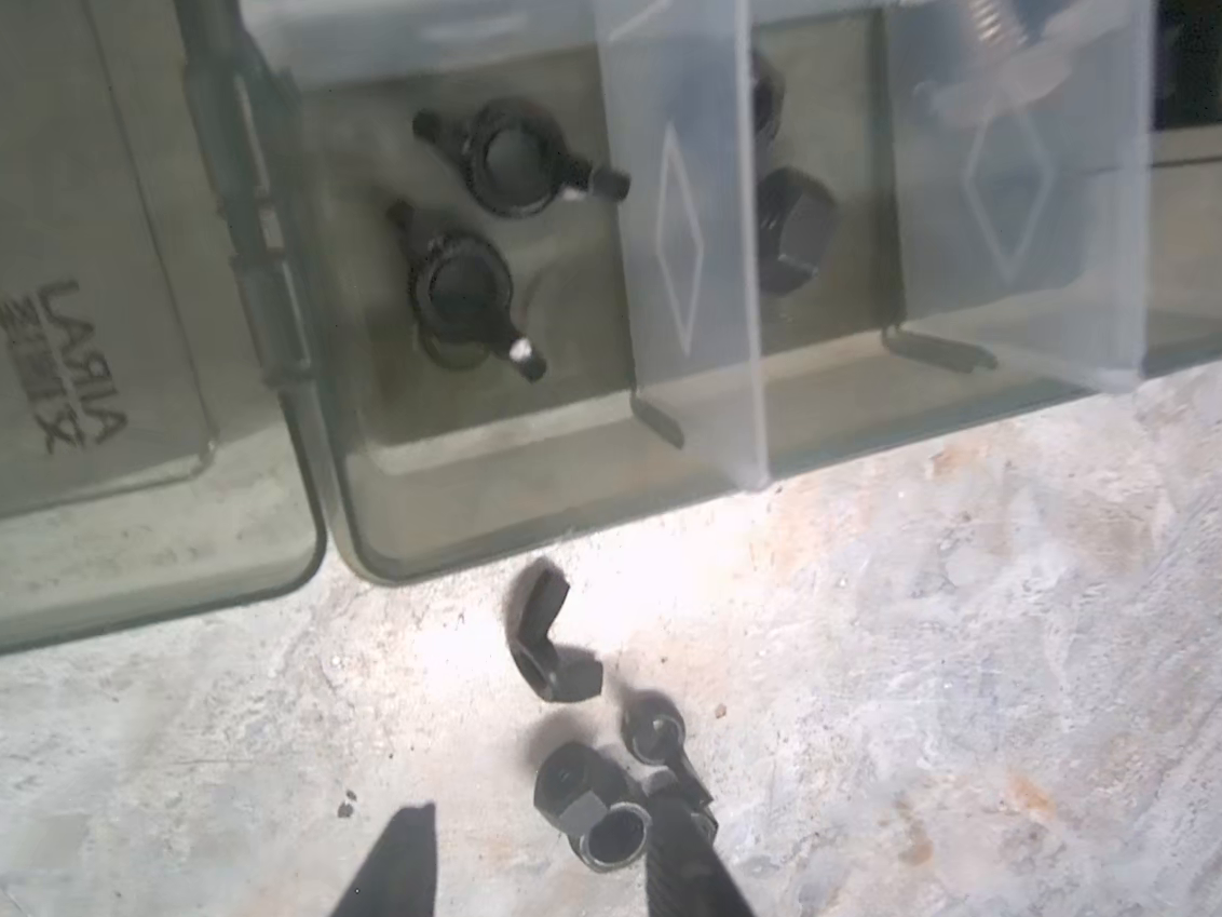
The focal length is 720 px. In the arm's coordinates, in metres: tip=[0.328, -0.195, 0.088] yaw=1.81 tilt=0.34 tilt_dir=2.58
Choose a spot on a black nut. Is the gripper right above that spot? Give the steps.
Black nut: pixel (798, 211)
Where the gripper would land: (453, 577)
Error right in the picture ≈ 0.067 m
Error up in the picture ≈ 0.076 m
Picture right, in the arm's axes = (cos(yaw), sin(yaw)) = (cos(1.81), sin(1.81)) = (-0.237, 0.972)
Picture up, in the arm's axes = (-sin(yaw), cos(yaw)) = (-0.972, -0.237)
Move = error right × picture right + error up × picture up = 0.067 × (-0.237, 0.972) + 0.076 × (-0.972, -0.237) = (-0.090, 0.047) m
Target = tip + move = (0.328, -0.195) + (-0.090, 0.047) = (0.238, -0.148) m
Length of the move = √((-0.090)² + 0.047²) = 0.102 m
Lined up (within 0.02 m)? 0.102 ≥ 0.02, so no
